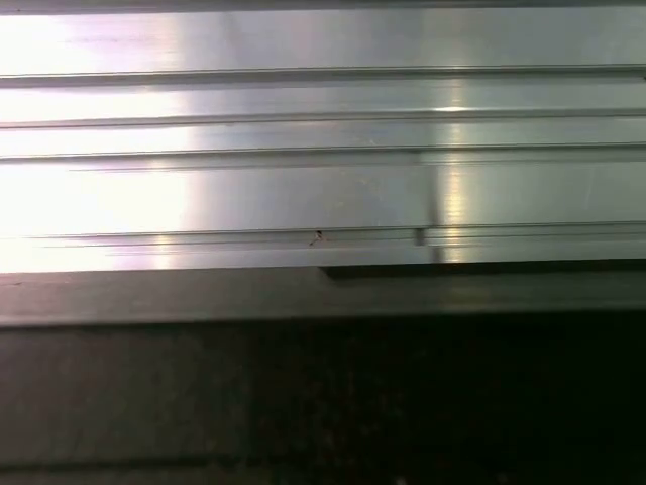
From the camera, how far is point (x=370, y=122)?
The camera sees point (x=370, y=122) at a depth of 20.0 cm.
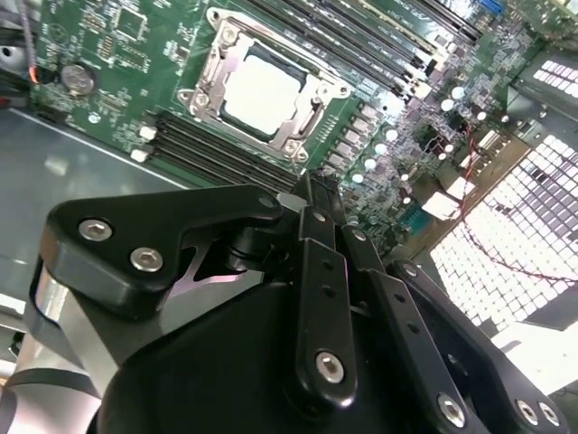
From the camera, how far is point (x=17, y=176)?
The camera sees point (x=17, y=176) at a depth of 20.8 cm.
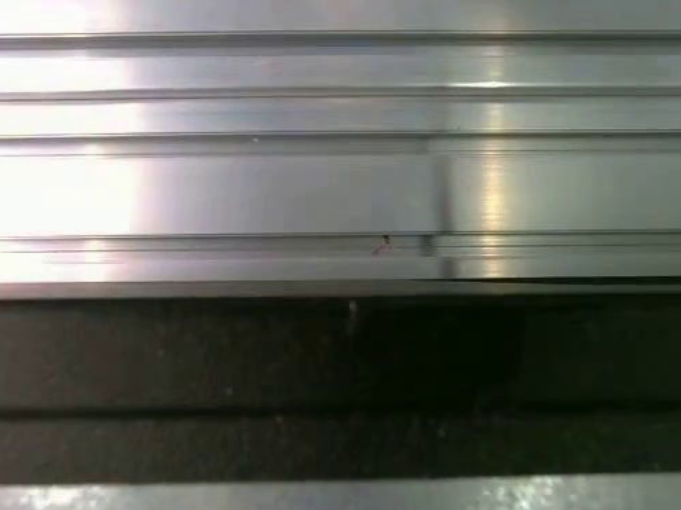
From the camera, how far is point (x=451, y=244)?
The camera sees point (x=451, y=244) at a depth of 21.3 cm.
